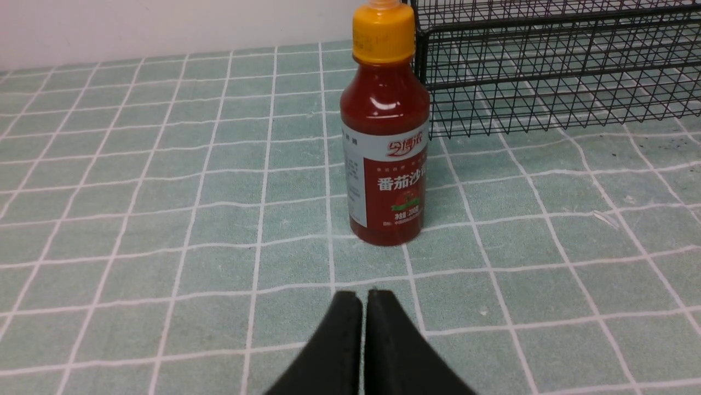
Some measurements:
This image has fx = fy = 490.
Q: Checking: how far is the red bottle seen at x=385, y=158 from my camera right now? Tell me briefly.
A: Roughly 26.8 cm.
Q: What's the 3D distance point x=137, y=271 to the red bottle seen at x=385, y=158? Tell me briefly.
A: Somewhere around 17.3 cm.
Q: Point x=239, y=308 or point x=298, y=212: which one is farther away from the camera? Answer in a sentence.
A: I'd go with point x=298, y=212.
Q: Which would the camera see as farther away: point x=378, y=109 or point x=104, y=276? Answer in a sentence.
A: The farther one is point x=104, y=276.
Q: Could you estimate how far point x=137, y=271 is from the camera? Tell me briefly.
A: Maybe 31.2 cm.
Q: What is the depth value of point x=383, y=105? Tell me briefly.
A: 25.5 cm.
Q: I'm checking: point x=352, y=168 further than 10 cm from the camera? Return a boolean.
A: True
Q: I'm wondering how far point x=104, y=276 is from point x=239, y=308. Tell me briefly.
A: Best guess: 9.4 cm.
